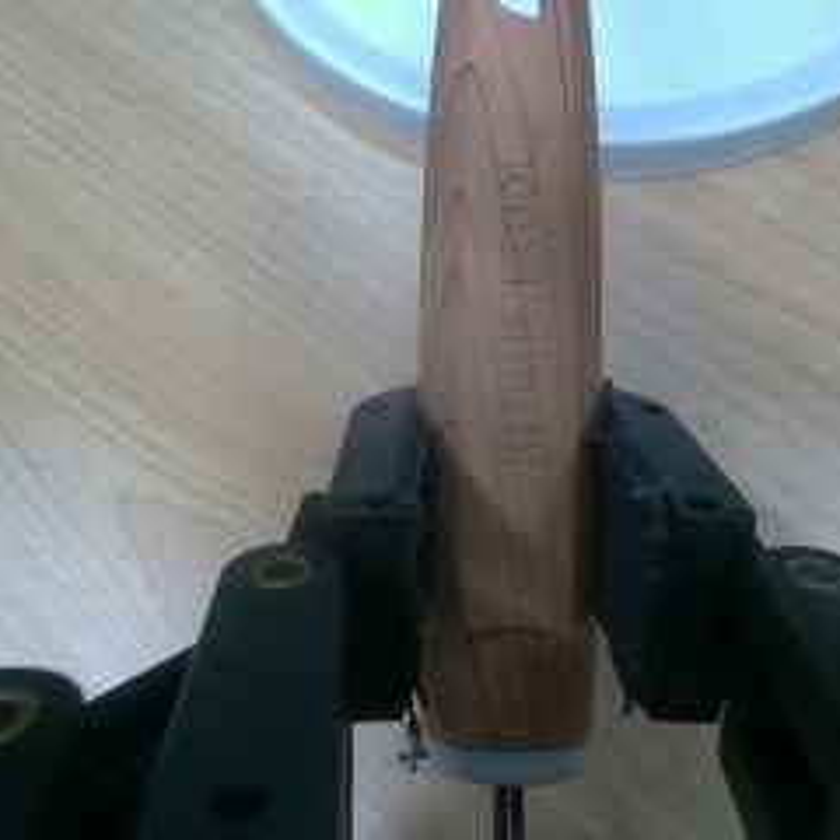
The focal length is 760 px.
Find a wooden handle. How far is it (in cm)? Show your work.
Pixel: (509, 260)
Opposite edges: (421, 376), (600, 376)
Size in pixels = 600 - 421 = 179 px
Actual size ≈ 2.3 cm
Distance = focal length · actual size / size in pixels = 760 · 2.3 / 179 = 9.8 cm
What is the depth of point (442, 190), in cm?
9.6
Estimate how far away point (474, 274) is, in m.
0.094
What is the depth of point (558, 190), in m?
0.094
